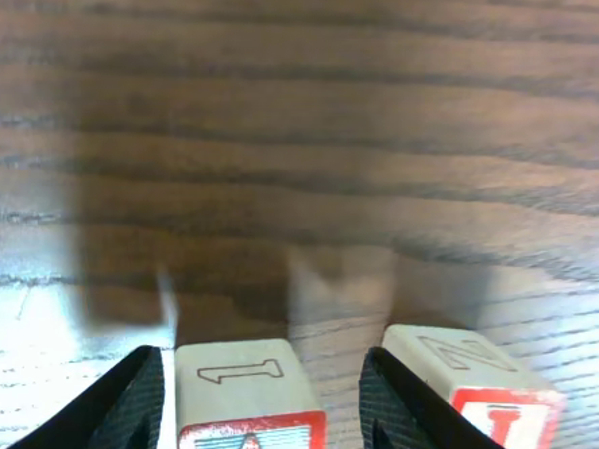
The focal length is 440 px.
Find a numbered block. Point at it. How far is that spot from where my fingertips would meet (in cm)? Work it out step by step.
Where the fingertips would meet: pixel (254, 368), depth ≈ 9.5 cm
Numbered block: pixel (250, 413), depth ≈ 8.4 cm
Ahead = object depth − fingertip depth = 8.4 − 9.5 = -1.1 cm
Right of the fingertips ≈ -0.1 cm
Down from the fingertips ≈ 0.5 cm
Straight-line distance = √(ahead² + right² + down²) = √((-1.1)² + (-0.1)² + 0.5²) = 1.2 cm
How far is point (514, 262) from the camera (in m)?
0.125
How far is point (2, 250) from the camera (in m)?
0.096
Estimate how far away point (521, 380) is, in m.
0.098
